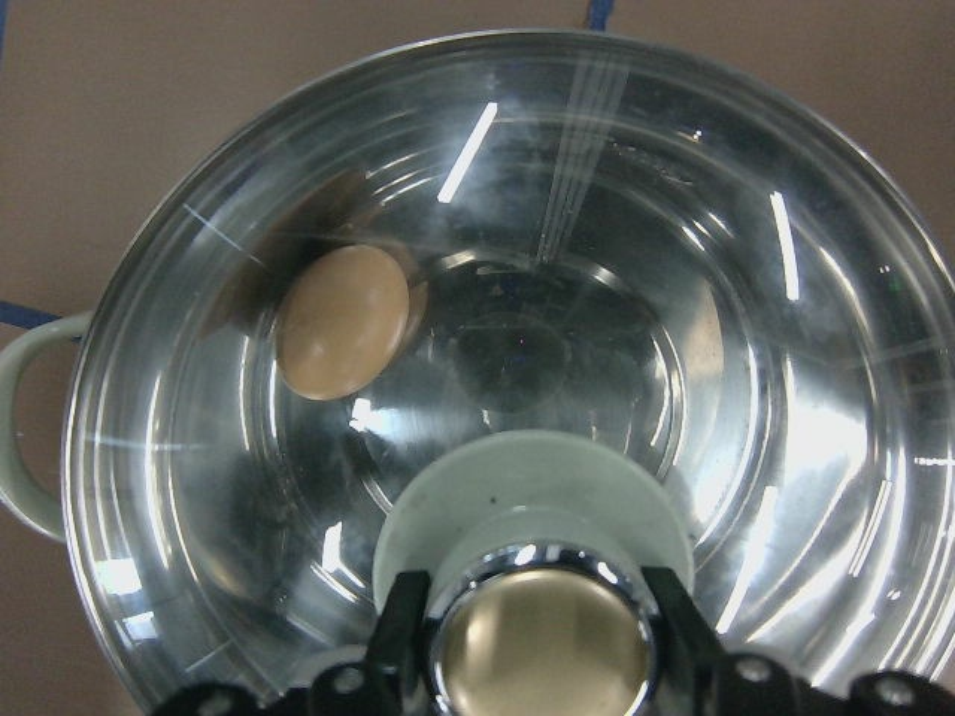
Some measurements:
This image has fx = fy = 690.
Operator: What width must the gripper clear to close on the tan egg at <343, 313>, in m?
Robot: The tan egg at <343, 313> measures 0.042 m across.
